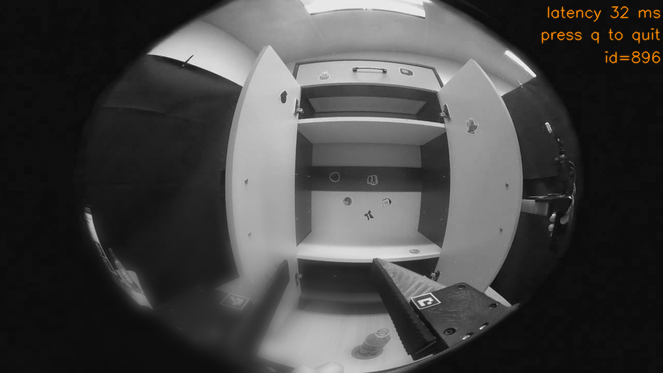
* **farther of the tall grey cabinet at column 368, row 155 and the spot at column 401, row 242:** the tall grey cabinet at column 368, row 155
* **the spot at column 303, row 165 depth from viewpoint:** 607 mm
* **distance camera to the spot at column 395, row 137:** 579 mm
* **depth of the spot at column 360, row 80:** 430 mm
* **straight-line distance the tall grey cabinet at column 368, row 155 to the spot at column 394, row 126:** 251 mm
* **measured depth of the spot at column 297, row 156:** 535 mm
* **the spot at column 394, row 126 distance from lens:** 464 mm
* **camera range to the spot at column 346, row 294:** 480 mm
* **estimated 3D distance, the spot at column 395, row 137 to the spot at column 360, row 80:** 274 mm
